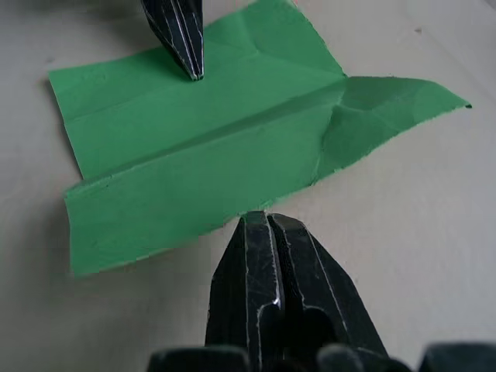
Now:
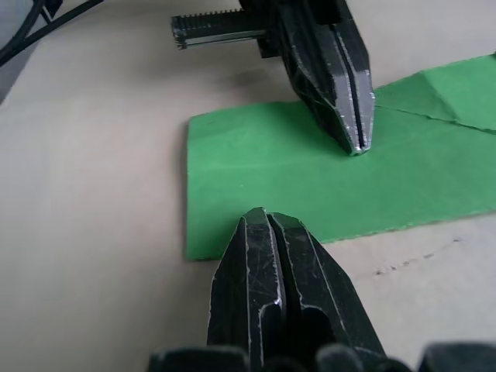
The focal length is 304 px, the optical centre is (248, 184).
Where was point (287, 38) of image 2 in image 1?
out of view
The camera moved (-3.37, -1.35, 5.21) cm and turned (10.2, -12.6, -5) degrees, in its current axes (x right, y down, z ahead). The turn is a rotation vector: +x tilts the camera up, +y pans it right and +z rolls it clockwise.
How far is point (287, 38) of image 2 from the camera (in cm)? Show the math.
In image 1: out of view, so can't triangulate
Depth by eye ≈ 12.1 cm
